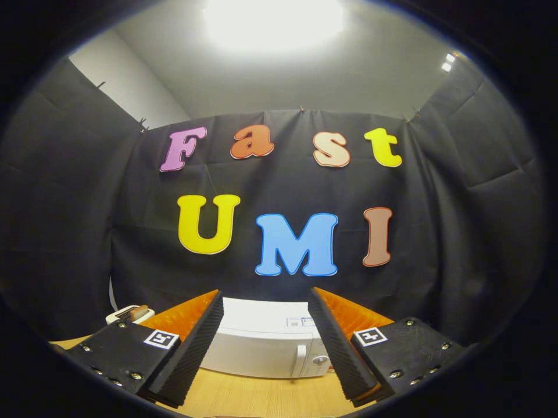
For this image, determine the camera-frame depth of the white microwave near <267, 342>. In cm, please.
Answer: Approximately 35.1 centimeters.
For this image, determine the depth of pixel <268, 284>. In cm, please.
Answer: Approximately 72.4 centimeters.
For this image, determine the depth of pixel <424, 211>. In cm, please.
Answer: Approximately 75.2 centimeters.
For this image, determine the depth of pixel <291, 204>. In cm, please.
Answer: Approximately 80.0 centimeters.
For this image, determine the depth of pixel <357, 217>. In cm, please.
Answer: Approximately 76.9 centimeters.
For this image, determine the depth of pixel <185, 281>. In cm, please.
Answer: Approximately 73.2 centimeters.
